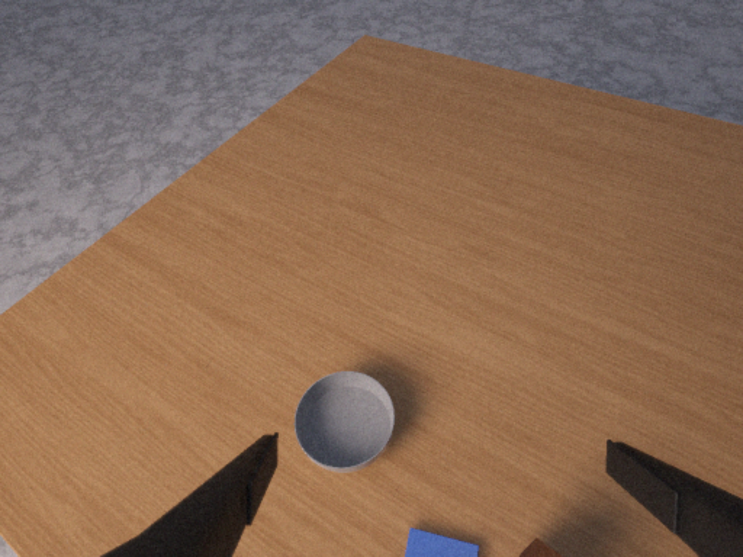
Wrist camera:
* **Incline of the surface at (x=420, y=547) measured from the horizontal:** 0 deg
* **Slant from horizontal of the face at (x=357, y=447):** 0 deg
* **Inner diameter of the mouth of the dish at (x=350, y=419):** 9.6 cm
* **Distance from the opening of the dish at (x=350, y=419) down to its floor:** 2.6 cm
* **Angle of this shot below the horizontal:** 52 deg
